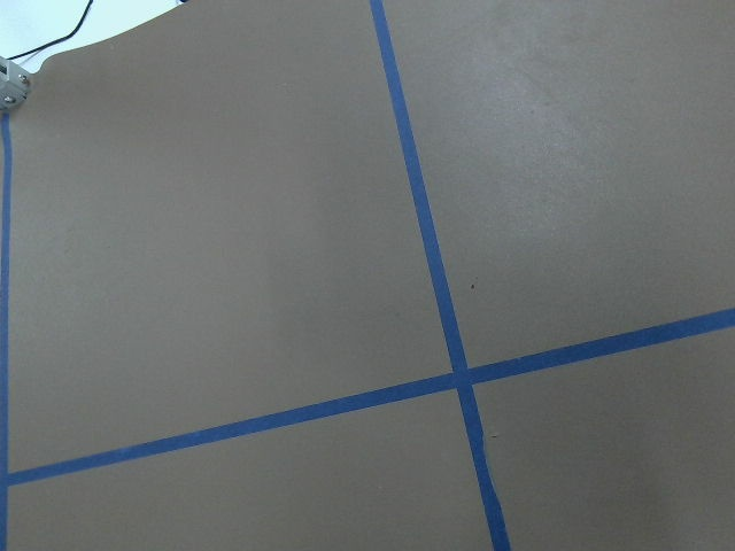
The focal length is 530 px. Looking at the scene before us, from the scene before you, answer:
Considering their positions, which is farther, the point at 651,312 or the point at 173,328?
the point at 173,328

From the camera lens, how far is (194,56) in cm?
48.6

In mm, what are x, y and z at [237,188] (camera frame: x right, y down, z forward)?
(-107, -70, 435)

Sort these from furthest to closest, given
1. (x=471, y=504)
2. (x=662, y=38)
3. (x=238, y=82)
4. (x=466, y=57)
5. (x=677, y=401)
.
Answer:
(x=238, y=82) > (x=466, y=57) > (x=662, y=38) > (x=471, y=504) > (x=677, y=401)

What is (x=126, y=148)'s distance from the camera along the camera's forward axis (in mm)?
486

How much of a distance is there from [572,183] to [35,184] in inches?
19.20

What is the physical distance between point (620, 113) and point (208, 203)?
0.32 m

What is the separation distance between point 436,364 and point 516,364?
5.0 cm

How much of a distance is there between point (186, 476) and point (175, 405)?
0.05 meters

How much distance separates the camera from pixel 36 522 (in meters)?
0.42

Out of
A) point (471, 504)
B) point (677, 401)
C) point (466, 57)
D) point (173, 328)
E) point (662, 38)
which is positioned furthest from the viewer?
point (173, 328)

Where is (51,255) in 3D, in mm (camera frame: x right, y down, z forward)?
(-290, -17, 484)

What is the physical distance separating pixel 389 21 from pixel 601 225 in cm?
23.5

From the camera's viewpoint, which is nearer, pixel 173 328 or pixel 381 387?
pixel 381 387

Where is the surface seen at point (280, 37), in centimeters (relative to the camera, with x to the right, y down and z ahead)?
(-7.5, -20.5, 45.9)

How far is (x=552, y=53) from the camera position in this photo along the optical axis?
375mm

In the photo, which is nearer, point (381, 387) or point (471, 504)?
point (471, 504)

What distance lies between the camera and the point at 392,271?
375mm

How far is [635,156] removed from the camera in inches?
13.41

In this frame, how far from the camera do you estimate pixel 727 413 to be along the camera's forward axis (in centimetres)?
29.1

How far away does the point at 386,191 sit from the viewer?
39.1 centimetres

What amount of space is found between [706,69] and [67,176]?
1.740ft

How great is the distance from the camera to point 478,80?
1.276ft
